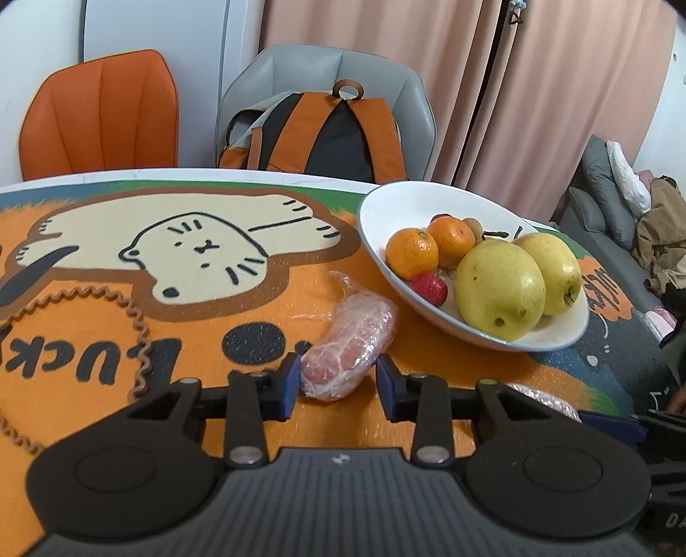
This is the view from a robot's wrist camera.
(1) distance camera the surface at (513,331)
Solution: ~16.7 cm
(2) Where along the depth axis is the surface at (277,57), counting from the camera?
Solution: ~58.1 cm
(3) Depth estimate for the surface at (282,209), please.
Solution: ~29.1 cm
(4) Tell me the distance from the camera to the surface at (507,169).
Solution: ~142.9 cm
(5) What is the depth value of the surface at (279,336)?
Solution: ~18.6 cm
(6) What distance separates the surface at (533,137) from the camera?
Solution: ~130.8 cm
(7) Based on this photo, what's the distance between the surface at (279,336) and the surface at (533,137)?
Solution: ~172.8 cm
